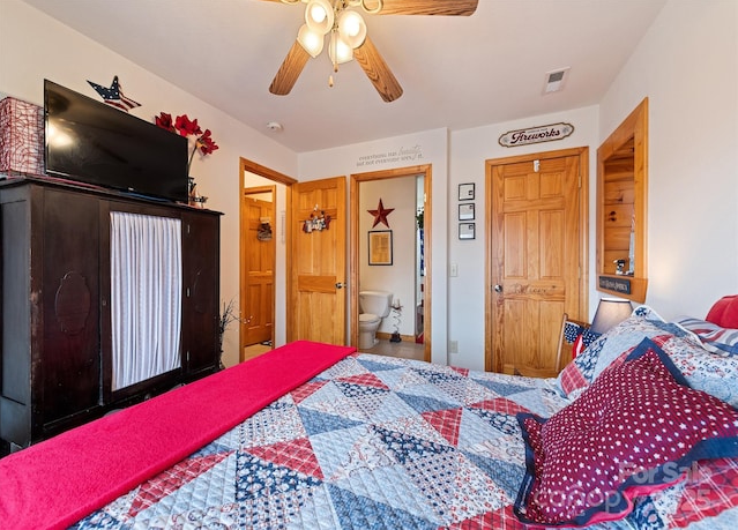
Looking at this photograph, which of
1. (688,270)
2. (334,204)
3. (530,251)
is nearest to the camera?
(688,270)

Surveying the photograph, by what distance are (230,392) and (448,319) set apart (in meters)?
2.35

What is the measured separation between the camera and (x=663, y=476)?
1.80 ft

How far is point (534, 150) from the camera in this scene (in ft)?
9.58

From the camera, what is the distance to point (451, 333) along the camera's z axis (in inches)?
126

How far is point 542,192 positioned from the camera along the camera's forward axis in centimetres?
290

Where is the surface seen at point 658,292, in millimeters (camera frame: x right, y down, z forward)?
(1560, 150, 1666)

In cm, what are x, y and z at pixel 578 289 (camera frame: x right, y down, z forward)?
(188, 22, 278)

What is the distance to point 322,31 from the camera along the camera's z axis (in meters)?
1.43

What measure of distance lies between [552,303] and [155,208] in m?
3.23

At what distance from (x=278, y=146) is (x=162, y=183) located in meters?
1.68

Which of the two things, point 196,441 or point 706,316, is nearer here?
point 196,441

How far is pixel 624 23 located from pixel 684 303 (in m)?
1.58

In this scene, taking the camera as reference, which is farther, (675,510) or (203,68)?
(203,68)

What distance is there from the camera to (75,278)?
4.84ft

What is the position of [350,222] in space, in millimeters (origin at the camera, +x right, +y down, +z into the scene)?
(-215, -493, 3569)

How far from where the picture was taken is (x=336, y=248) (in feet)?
11.6

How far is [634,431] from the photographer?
1.98ft

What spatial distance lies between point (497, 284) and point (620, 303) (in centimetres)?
146

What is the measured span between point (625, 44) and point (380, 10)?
5.43 feet

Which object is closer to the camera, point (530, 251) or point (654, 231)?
point (654, 231)

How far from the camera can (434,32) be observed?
5.99ft

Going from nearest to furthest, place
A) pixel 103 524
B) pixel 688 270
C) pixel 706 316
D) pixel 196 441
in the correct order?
pixel 103 524, pixel 196 441, pixel 706 316, pixel 688 270
